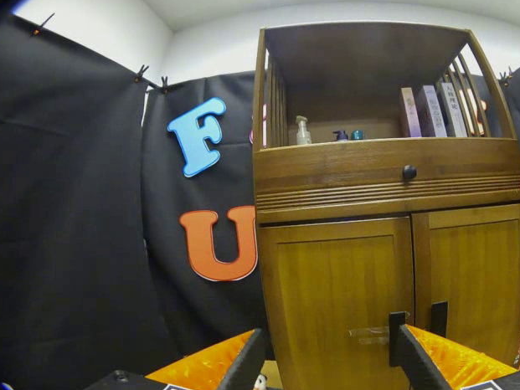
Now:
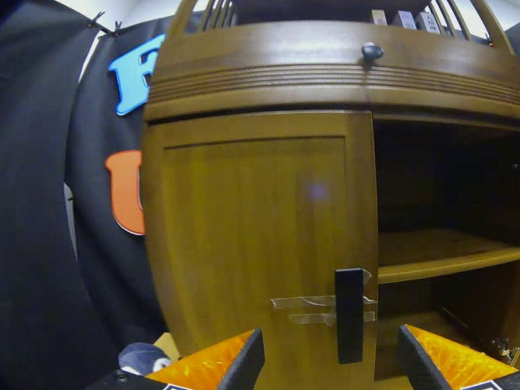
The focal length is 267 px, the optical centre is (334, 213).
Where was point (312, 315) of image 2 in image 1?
[373, 339]
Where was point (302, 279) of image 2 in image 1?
[369, 321]
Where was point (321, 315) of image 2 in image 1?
[379, 338]
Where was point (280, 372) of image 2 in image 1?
[350, 380]
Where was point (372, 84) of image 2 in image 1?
[409, 196]
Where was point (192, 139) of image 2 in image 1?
[296, 238]
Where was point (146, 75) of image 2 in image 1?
[207, 140]
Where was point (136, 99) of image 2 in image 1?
[201, 163]
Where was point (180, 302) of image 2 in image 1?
[287, 338]
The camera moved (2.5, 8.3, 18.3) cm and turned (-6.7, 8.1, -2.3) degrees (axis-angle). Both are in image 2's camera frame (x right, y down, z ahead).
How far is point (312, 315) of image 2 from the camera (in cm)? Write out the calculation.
Match in image 1: (373, 339)
Lens distortion: too large to triangulate
Depth by eye: about 28.6 cm
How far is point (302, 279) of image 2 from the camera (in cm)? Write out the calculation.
Match in image 1: (369, 321)
Lens distortion: too large to triangulate
Depth by eye: about 28.0 cm
